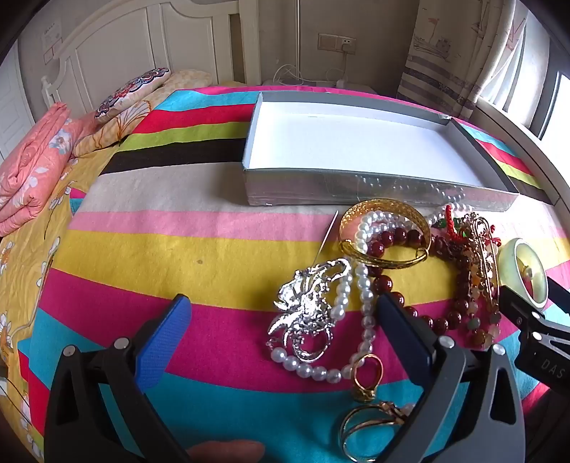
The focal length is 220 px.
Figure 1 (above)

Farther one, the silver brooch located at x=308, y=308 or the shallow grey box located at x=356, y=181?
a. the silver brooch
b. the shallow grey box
b
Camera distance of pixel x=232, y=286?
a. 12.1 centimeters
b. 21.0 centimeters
a
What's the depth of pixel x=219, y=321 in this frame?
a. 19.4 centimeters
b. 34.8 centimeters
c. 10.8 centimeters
c
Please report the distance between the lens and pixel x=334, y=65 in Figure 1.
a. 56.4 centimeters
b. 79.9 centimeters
b
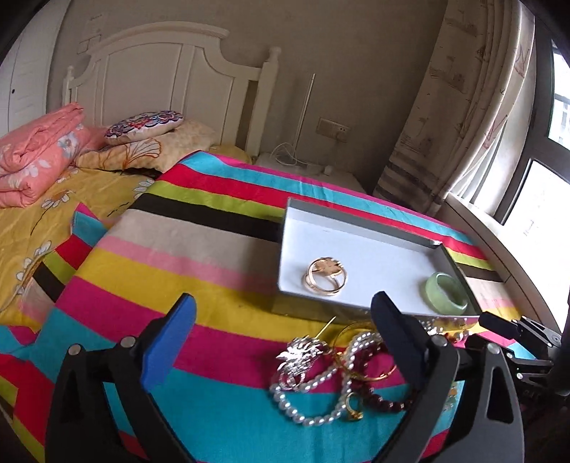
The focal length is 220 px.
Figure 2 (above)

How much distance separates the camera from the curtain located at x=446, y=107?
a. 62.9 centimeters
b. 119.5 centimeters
a
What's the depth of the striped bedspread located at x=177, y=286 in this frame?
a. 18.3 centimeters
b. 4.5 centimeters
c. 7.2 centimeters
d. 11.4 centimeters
a
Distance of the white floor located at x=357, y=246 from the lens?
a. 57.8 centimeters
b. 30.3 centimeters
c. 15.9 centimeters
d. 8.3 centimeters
b
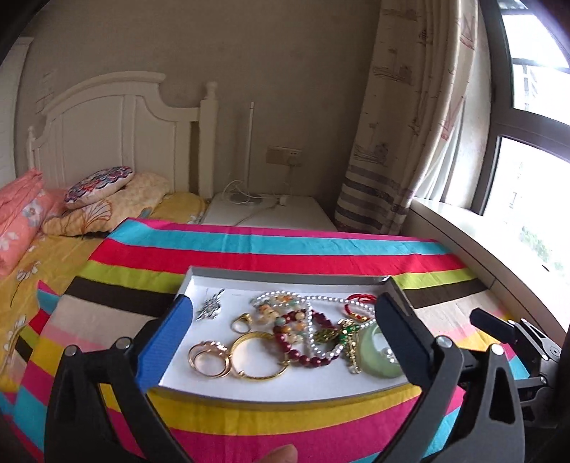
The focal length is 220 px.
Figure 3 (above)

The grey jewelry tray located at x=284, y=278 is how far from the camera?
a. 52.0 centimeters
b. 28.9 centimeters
b
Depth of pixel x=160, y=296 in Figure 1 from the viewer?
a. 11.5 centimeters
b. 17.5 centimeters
a
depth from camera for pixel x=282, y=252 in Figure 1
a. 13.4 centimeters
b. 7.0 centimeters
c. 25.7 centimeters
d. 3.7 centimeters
a
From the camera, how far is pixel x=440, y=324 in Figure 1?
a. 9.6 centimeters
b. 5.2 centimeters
a
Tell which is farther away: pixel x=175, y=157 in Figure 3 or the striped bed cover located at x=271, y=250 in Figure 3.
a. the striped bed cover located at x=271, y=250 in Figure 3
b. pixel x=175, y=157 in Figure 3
b
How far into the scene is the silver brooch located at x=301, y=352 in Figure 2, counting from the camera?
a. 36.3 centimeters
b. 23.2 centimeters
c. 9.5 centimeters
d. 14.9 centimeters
d
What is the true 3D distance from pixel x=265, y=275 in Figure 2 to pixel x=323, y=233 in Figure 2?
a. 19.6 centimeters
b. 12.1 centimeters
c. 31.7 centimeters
b
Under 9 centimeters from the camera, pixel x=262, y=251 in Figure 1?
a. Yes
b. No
b
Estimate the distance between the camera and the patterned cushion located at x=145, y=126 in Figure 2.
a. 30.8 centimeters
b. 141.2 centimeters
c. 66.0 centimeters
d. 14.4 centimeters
c
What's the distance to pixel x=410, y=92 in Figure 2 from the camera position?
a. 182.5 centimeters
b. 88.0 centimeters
b
